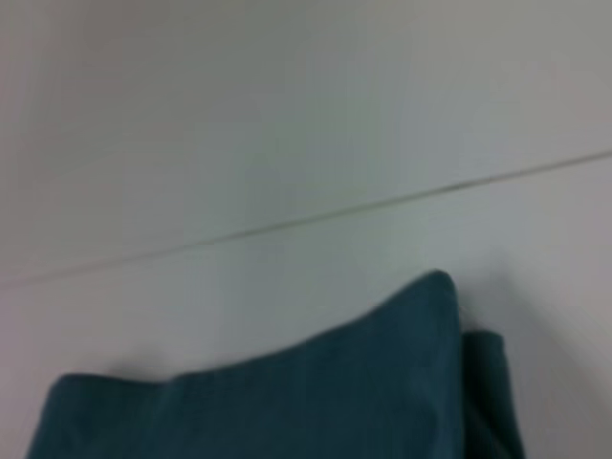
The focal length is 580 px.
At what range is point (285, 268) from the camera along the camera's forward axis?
0.344 metres

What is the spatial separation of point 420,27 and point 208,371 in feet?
0.871

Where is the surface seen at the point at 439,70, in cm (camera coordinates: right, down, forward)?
(8.1, -10.2, 36.9)

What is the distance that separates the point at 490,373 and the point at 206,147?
282mm

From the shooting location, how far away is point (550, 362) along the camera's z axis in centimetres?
24.5

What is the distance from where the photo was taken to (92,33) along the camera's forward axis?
2.194 ft

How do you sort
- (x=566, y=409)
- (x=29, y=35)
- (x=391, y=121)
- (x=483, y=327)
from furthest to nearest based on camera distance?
1. (x=29, y=35)
2. (x=391, y=121)
3. (x=483, y=327)
4. (x=566, y=409)

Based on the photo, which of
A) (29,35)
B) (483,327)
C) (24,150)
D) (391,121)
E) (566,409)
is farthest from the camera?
(29,35)

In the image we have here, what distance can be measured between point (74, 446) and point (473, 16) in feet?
1.169

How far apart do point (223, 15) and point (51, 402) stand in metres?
0.367

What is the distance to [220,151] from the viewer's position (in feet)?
1.428

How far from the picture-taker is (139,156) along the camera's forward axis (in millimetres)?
485

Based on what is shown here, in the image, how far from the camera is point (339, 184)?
358 mm

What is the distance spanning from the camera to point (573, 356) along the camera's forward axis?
0.242 m

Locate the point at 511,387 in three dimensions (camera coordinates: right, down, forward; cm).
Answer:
(8.4, 6.6, 24.7)

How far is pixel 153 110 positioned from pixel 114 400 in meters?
0.271

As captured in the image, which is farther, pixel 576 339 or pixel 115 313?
pixel 115 313

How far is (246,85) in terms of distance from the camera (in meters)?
0.464

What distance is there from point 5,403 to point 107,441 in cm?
12.4

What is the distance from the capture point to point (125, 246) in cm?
42.9

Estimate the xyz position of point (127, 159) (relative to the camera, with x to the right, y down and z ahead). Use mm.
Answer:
(-156, -61, 491)

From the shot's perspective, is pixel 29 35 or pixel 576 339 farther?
pixel 29 35

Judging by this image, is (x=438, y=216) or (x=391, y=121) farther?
(x=391, y=121)
